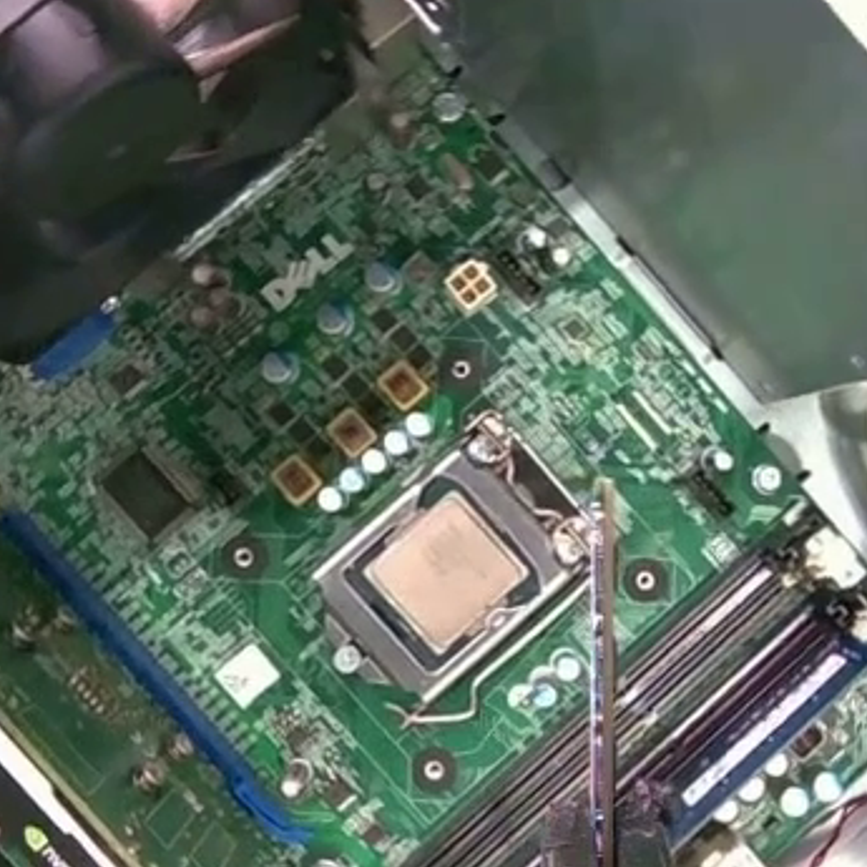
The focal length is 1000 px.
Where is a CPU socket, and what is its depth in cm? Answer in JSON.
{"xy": [458, 569], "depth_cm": 25.8}
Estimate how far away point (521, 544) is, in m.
0.261
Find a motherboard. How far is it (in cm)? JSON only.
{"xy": [179, 627], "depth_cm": 25.8}
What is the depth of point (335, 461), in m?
0.262
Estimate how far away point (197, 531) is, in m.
0.259
